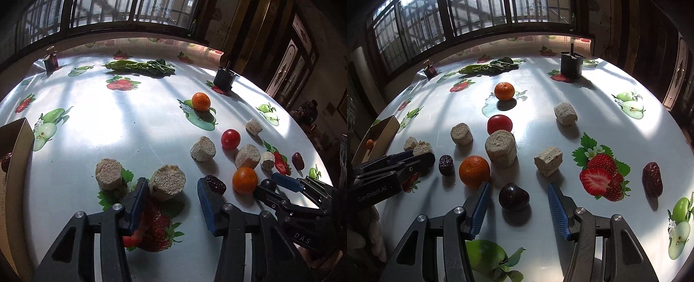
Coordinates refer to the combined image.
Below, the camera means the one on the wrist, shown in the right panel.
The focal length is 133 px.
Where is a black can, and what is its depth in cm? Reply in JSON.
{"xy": [571, 64], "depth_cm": 25.1}
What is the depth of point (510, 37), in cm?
83.0
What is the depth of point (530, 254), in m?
0.088
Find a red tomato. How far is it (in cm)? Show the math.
Location: (499, 124)
Edge pixels: (487, 125), (512, 122)
Apparent size = √((512 − 487)² + (125 − 122)²) = 25 px
Actual size ≈ 3.1 cm
Depth = focal length × actual size / apparent size = 133 × 3.1 / 25 = 16.5 cm
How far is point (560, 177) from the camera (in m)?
0.130
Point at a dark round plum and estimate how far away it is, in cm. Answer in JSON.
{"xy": [514, 196], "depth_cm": 10.5}
